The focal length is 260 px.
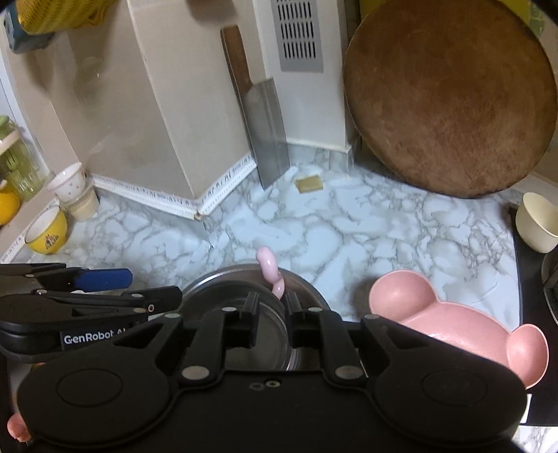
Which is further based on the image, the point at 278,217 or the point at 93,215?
the point at 93,215

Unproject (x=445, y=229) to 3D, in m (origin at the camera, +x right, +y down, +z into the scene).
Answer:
(0.274, 0.002, 0.364)

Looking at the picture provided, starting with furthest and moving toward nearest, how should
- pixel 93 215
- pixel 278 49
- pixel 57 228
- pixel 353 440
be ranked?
pixel 93 215 > pixel 57 228 > pixel 278 49 > pixel 353 440

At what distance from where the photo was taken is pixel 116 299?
0.12 m

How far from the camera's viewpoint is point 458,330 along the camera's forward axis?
0.21 m

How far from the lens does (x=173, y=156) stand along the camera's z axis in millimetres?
318

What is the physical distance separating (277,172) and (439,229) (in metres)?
0.32

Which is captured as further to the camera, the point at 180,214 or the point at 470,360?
the point at 180,214

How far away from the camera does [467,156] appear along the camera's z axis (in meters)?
0.34

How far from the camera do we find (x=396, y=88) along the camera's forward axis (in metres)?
0.33

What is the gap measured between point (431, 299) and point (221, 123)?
0.36 metres

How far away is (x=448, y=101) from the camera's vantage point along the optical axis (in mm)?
298

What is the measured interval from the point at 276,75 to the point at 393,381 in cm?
48.3

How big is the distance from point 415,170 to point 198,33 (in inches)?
16.25

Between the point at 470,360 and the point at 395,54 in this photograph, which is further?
the point at 395,54

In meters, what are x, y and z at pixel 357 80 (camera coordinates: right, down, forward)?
(0.122, -0.225, 0.343)

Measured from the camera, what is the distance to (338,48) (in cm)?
33.3

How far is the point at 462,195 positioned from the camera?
399mm

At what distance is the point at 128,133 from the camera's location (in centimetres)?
33.3

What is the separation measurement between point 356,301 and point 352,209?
17.3cm

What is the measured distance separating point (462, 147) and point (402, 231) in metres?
0.18

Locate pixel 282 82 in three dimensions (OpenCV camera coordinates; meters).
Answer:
(0.007, -0.261, 0.422)

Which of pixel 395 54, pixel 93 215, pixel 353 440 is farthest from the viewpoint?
pixel 93 215
